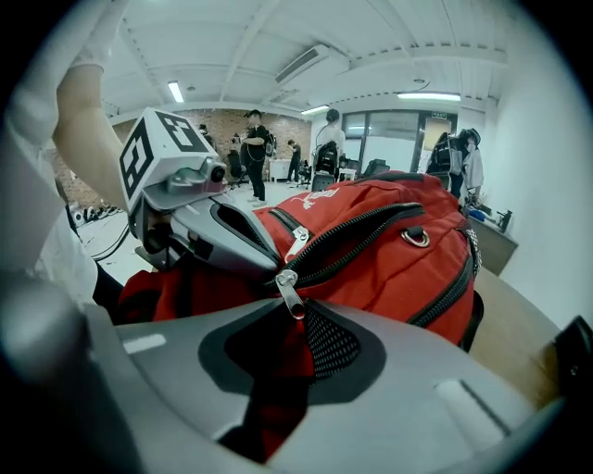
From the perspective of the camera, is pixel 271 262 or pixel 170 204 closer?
pixel 170 204

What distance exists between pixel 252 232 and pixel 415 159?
4107 millimetres

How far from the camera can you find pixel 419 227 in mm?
118

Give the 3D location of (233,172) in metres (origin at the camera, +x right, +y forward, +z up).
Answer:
(-1.878, 3.706, 1.774)

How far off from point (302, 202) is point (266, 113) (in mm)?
5188

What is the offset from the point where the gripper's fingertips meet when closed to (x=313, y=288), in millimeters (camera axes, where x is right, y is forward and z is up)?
(21, 13, 4)

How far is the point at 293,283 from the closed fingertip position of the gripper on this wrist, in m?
0.013

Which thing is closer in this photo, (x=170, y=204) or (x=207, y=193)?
(x=170, y=204)

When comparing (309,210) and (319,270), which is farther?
(309,210)

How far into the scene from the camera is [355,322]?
67mm

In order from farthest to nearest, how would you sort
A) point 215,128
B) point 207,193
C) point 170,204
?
point 215,128, point 207,193, point 170,204

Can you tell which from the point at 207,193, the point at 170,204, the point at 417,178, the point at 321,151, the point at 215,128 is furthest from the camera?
the point at 215,128

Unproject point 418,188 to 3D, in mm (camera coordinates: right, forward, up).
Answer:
(172, 159, 64)

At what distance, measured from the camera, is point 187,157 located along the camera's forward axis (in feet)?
0.311

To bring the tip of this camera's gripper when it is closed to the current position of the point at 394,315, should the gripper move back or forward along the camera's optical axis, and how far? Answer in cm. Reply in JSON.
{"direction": "back", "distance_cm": 3.1}

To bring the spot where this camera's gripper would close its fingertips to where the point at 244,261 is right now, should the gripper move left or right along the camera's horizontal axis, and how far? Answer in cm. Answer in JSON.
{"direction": "left", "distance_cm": 3.8}

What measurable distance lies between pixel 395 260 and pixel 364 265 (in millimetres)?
26

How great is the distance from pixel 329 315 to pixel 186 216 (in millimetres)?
126

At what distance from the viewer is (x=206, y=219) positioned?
108 mm

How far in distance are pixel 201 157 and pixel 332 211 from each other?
0.495ft

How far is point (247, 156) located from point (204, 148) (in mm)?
2459

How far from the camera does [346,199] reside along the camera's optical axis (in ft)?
0.530

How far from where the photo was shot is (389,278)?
0.092 metres

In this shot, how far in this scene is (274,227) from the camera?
0.184m

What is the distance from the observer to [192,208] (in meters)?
0.103

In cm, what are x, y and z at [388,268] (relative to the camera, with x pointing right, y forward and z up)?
(7.1, 9.6, -2.8)

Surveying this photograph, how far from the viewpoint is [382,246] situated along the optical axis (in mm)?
112
